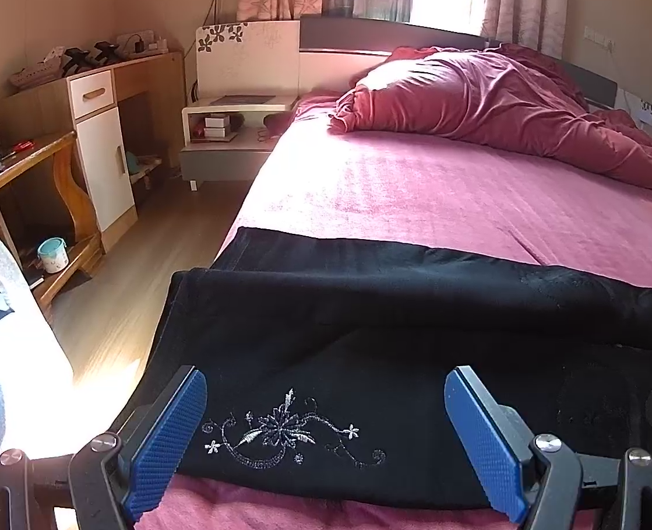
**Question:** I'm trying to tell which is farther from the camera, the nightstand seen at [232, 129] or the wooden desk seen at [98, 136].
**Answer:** The nightstand.

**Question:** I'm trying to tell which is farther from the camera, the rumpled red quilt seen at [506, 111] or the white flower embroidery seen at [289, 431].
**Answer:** The rumpled red quilt.

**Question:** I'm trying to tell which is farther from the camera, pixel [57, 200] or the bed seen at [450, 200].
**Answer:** Pixel [57, 200].

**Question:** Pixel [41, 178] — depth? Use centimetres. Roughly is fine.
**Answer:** Approx. 100 cm.

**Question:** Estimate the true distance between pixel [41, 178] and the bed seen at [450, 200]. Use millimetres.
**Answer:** Approx. 1366 mm.

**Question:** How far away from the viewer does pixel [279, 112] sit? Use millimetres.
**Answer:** Approx. 1619 mm.

